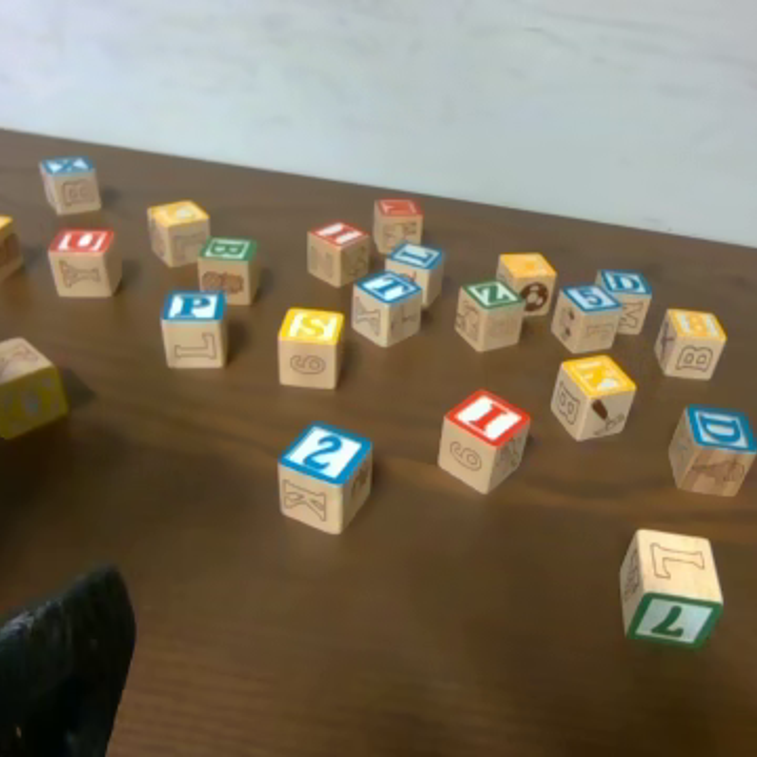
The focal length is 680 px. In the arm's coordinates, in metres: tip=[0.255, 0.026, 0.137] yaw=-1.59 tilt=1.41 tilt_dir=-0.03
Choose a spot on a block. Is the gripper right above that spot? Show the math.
Block: pixel (329, 459)
Spot straight below the gripper: below the picture
Gap right in the picture ~ -0.048 m
Gap up in the picture ~ 0.153 m
Picture right, in the arm's axes = (cos(yaw), sin(yaw)) = (cos(-1.59), sin(-1.59)) = (-0.019, -1.000)
Picture up, in the arm's axes = (-sin(yaw), cos(yaw)) = (1.000, -0.019)
Move = gap right * picture right + gap up * picture up = -0.048 * (-0.019, -1.000) + 0.153 * (1.000, -0.019) = (0.154, 0.045) m
Goal = tip + move = (0.255, 0.026) + (0.154, 0.045) = (0.409, 0.071) m
Length of the move = sqrt(0.154**2 + 0.045**2) = 0.160 m
Lined up (within 0.02 m)? 0.160 >= 0.02, so no
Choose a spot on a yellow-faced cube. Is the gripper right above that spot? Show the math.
Yellow-faced cube: pixel (314, 326)
Spot straight below the gripper: below the picture
Gap right in the picture ~ -0.072 m
Gap up in the picture ~ 0.248 m
Picture right, in the arm's axes = (cos(yaw), sin(yaw)) = (cos(-1.59), sin(-1.59)) = (-0.019, -1.000)
Picture up, in the arm's axes = (-sin(yaw), cos(yaw)) = (1.000, -0.019)
Move = gap right * picture right + gap up * picture up = -0.072 * (-0.019, -1.000) + 0.248 * (1.000, -0.019) = (0.249, 0.067) m
Goal = tip + move = (0.255, 0.026) + (0.249, 0.067) = (0.504, 0.093) m
Length of the move = sqrt(0.249**2 + 0.067**2) = 0.258 m
Lined up (within 0.02 m)? 0.258 >= 0.02, so no
